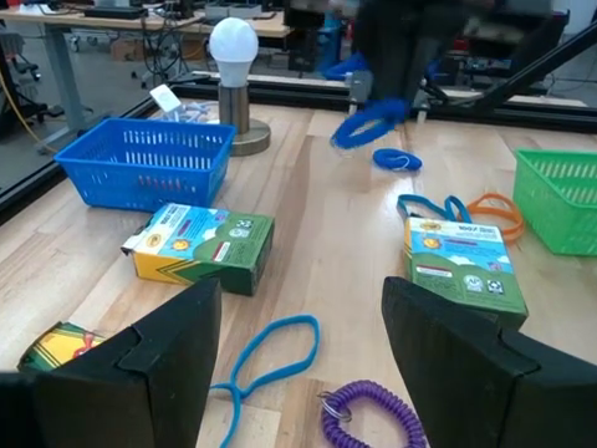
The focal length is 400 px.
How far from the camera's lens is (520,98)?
2.346 ft

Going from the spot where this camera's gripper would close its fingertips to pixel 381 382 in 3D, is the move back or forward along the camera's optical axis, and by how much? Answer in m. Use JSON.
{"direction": "forward", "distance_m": 0.139}

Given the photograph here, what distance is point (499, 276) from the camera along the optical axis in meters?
0.29

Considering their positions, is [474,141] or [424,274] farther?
[474,141]

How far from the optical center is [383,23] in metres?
0.27

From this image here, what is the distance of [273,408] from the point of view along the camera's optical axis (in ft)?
0.75

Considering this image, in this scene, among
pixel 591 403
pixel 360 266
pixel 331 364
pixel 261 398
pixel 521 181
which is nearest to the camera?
pixel 591 403

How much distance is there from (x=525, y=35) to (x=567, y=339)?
0.21 metres

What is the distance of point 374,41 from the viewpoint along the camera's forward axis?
286 millimetres

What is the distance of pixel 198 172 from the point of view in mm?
345

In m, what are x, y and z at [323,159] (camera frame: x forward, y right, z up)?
(0.511, 0.031, 0.080)

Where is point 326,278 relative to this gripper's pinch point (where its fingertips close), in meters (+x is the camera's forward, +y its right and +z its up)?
(0.217, 0.020, -0.024)

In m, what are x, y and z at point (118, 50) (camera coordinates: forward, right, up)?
(3.724, -1.722, 1.661)

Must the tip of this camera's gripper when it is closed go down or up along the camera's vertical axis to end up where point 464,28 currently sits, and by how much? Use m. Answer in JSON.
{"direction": "up", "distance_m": 0.159}

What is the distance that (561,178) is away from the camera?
1.410 feet

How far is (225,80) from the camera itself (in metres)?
0.48

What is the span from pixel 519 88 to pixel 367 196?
359 mm

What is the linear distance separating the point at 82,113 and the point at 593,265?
115.74 inches

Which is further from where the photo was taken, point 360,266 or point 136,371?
point 360,266

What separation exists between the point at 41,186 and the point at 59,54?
247.2 cm

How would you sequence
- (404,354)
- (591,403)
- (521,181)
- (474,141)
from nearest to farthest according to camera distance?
(591,403) → (404,354) → (521,181) → (474,141)

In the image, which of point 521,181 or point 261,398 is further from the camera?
point 521,181

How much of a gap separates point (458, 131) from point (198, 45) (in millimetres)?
3126

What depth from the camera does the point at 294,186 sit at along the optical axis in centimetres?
45.1

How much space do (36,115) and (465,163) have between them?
3046mm

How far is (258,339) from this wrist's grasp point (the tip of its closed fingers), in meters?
0.17

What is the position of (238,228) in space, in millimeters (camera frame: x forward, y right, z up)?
(329, -50, -4)
